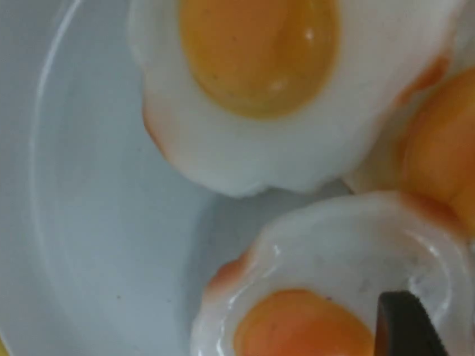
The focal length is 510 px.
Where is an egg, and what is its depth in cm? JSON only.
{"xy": [285, 324], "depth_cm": 12.3}
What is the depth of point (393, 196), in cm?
11.4
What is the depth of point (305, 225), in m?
0.12
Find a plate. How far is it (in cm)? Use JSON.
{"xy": [101, 239], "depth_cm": 14.9}
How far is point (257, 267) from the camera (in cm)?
12.6
